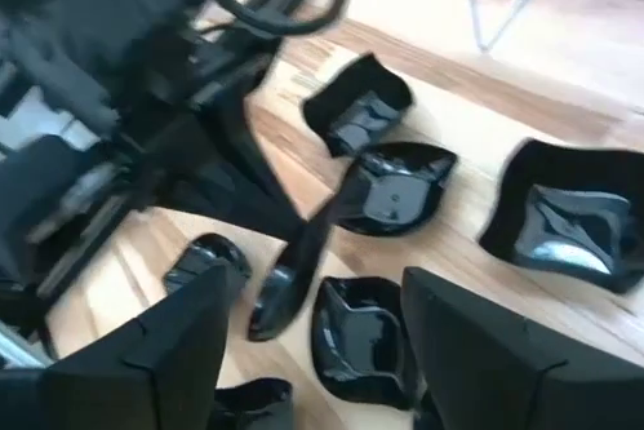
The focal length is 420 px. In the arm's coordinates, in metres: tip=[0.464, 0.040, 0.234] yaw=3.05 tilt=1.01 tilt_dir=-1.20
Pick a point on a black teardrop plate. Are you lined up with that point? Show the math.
Black teardrop plate: at (573, 227)
Spot straight below the gripper: (491, 375)
Offset right in the image ≈ 0.069 m
Offset up in the image ≈ 0.081 m
Image right, in the arm's axes = (cos(yaw), sin(yaw)) = (cos(3.05), sin(3.05)) = (-0.996, 0.091)
Image up, in the arm's axes = (-sin(yaw), cos(yaw)) = (-0.091, -0.996)
Move = offset right × image right + offset up × image up = 0.069 × (-0.996, 0.091) + 0.081 × (-0.091, -0.996) = (-0.076, -0.074) m
Target = tip + move = (0.464, 0.040) + (-0.076, -0.074) = (0.388, -0.034) m
Length of the move = √((-0.076)² + (-0.074)²) = 0.106 m
Lined up (within 0.02 m)? 0.106 ≥ 0.02, so no
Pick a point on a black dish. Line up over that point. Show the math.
Black dish: at (360, 349)
Spot straight below the gripper: (491, 375)
Offset right in the image ≈ -0.075 m
Offset up in the image ≈ 0.020 m
Image right, in the arm's axes = (cos(yaw), sin(yaw)) = (cos(3.05), sin(3.05)) = (-0.996, 0.091)
Image up, in the arm's axes = (-sin(yaw), cos(yaw)) = (-0.091, -0.996)
Move = offset right × image right + offset up × image up = -0.075 × (-0.996, 0.091) + 0.020 × (-0.091, -0.996) = (0.073, -0.027) m
Target = tip + move = (0.464, 0.040) + (0.073, -0.027) = (0.537, 0.013) m
Length of the move = √(0.073² + (-0.027)²) = 0.078 m
Lined up already (within 0.02 m)? 0.078 ≥ 0.02, so no
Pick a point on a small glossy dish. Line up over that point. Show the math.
Small glossy dish: at (212, 249)
Spot straight below the gripper: (491, 375)
Offset right in the image ≈ -0.207 m
Offset up in the image ≈ 0.123 m
Image right, in the arm's axes = (cos(yaw), sin(yaw)) = (cos(3.05), sin(3.05)) = (-0.996, 0.091)
Image up, in the arm's axes = (-sin(yaw), cos(yaw)) = (-0.091, -0.996)
Move = offset right × image right + offset up × image up = -0.207 × (-0.996, 0.091) + 0.123 × (-0.091, -0.996) = (0.195, -0.141) m
Target = tip + move = (0.464, 0.040) + (0.195, -0.141) = (0.659, -0.101) m
Length of the move = √(0.195² + (-0.141)²) = 0.241 m
Lined up already (within 0.02 m)? 0.241 ≥ 0.02, so no
